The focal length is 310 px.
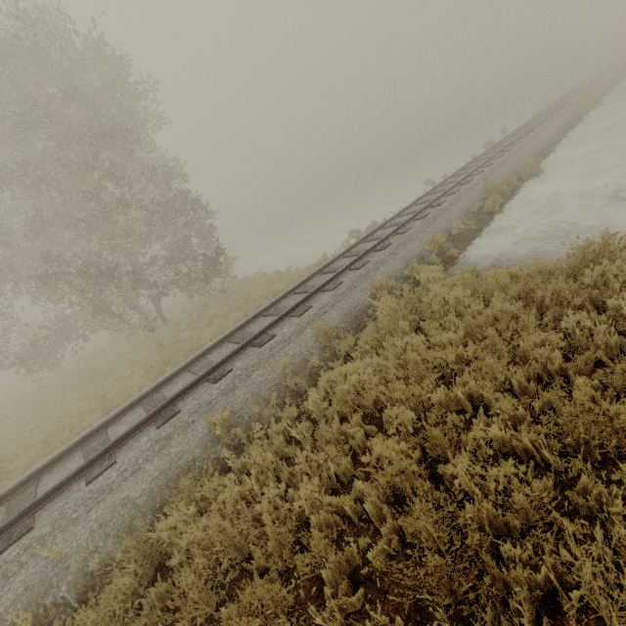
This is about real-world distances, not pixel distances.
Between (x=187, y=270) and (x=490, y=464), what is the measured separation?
49.9 ft

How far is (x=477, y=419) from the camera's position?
3.84 meters

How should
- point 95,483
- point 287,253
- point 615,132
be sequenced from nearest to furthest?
point 95,483
point 615,132
point 287,253

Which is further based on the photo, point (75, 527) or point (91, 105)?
point (91, 105)

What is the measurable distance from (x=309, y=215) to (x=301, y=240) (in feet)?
85.5

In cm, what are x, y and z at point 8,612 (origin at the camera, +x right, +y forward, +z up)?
(-399, 409, -392)

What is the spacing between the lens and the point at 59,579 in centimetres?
426

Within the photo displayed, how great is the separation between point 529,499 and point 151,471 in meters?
5.55

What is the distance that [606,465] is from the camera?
10.1 feet

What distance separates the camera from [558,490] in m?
3.07

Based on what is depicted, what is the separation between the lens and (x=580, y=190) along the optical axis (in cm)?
1030

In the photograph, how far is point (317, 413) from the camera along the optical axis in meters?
5.50

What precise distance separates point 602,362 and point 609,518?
7.30ft

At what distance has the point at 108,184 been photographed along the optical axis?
10.7 m

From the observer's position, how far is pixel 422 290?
7148 mm

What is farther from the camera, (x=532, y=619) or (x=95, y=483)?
(x=95, y=483)

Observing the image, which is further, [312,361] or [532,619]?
[312,361]

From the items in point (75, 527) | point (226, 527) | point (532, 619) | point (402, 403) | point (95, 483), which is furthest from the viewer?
point (95, 483)

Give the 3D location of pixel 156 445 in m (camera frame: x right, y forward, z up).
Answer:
(-2.99, 6.00, -2.54)

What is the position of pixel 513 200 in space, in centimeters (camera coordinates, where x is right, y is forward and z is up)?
(758, 1187, 428)

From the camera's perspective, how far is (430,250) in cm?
955

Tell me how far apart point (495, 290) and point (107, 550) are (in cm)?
767
